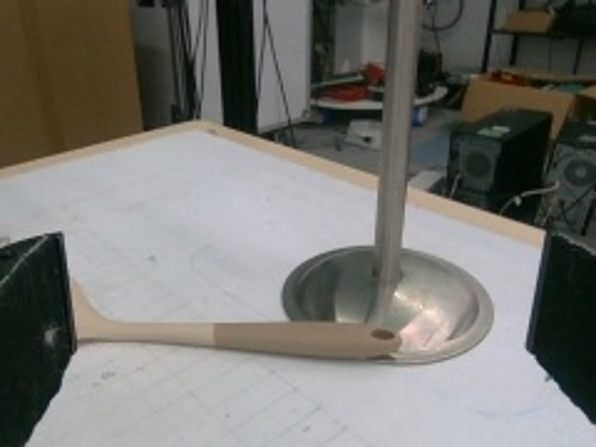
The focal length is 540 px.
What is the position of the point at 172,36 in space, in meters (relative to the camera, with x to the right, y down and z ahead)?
(-0.400, -0.594, 1.691)

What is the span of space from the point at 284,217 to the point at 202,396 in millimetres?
244

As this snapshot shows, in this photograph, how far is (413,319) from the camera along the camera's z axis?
0.362m

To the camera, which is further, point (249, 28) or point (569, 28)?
point (569, 28)

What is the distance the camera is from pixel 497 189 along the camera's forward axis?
171.7cm

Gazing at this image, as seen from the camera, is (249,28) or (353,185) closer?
(353,185)

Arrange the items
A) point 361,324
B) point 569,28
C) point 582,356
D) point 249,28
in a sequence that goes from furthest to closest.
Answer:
point 569,28 > point 249,28 > point 361,324 > point 582,356

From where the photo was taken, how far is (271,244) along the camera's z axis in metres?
0.474

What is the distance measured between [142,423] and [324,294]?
0.529ft

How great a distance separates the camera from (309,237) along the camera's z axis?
48.7 cm

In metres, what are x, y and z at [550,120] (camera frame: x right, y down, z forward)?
(0.817, -0.336, 1.862)

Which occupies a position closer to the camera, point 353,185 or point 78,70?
point 353,185

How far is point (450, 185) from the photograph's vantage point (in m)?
1.799

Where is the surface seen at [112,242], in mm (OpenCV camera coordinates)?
(-169, 17, 479)

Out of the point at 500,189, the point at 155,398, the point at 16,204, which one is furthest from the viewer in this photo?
the point at 500,189

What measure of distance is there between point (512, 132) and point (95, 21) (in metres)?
1.443

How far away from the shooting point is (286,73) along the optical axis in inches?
103.76

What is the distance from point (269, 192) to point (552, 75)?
255.2 centimetres

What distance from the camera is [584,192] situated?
1.659 m

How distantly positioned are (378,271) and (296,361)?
94 mm

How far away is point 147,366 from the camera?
0.328 m

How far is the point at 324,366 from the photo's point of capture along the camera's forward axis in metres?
0.331

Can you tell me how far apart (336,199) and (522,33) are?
112.44 inches
